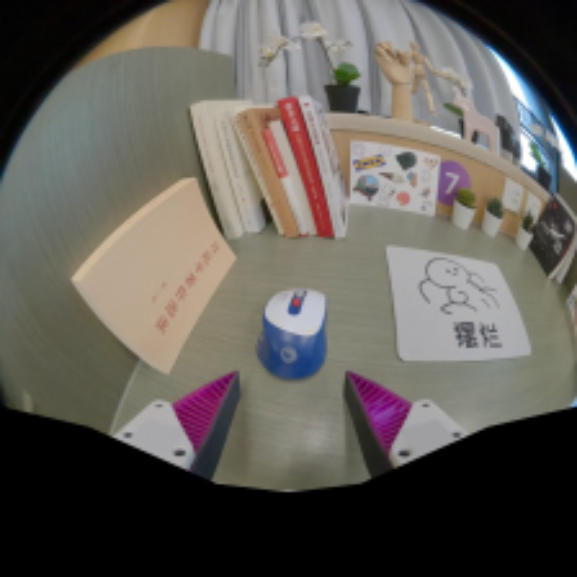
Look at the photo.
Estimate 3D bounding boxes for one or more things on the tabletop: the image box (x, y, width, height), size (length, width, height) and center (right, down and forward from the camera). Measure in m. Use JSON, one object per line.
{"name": "blue and white mouse", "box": [258, 288, 69, 91], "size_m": [0.092, 0.068, 0.040], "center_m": [0.004, 0.044, 0.229]}

